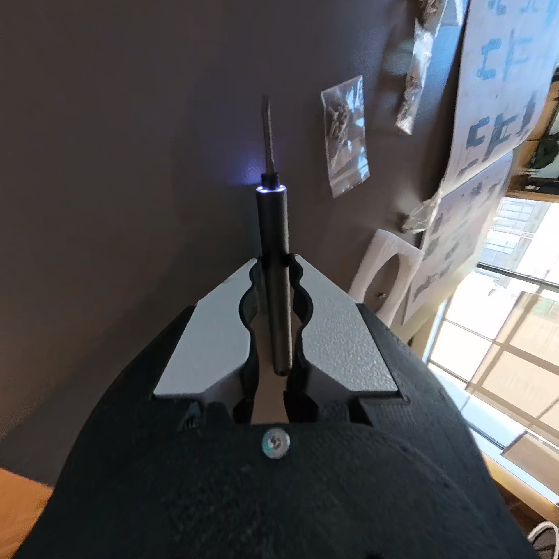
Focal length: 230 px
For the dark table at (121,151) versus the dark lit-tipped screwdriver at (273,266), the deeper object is the dark lit-tipped screwdriver.
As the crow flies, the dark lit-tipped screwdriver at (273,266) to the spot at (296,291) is 38 mm.
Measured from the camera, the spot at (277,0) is 104 mm away.
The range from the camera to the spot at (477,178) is 339 mm.
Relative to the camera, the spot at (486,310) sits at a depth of 3517 mm.
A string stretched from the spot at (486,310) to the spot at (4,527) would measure 4709 mm.
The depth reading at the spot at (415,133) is 209 mm.
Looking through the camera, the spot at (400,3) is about 144 mm away.
